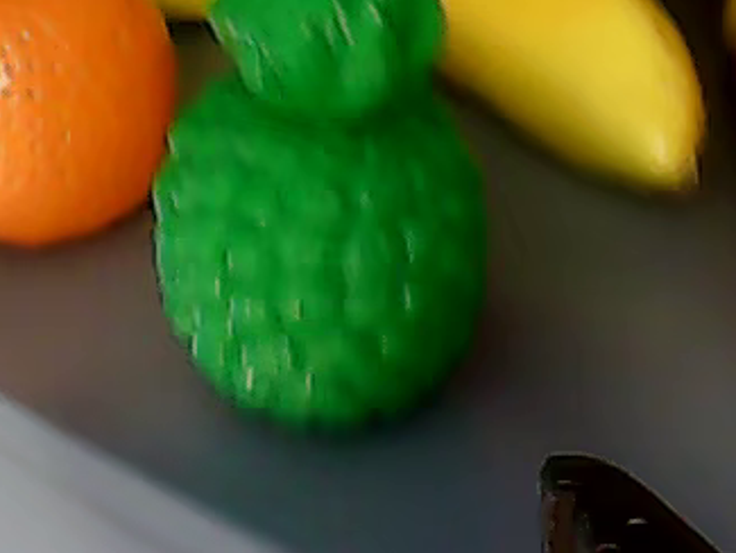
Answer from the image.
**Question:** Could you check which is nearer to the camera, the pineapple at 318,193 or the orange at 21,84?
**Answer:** The pineapple.

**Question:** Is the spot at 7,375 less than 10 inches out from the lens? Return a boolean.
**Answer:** True

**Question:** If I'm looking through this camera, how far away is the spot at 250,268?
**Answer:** 6.9 inches.

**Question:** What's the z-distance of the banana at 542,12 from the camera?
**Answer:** 9.7 inches.

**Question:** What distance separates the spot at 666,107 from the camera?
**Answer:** 9.0 inches.

